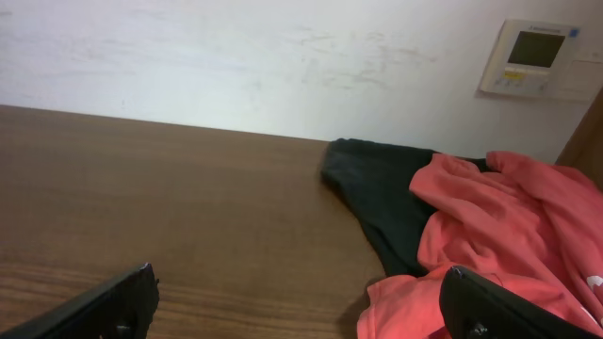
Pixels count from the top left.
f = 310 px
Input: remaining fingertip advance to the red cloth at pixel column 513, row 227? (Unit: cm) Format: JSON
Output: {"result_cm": 20.9}
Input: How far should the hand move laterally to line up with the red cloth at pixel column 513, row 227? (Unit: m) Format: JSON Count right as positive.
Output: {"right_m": 0.238}
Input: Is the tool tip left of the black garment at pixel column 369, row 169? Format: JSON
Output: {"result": true}
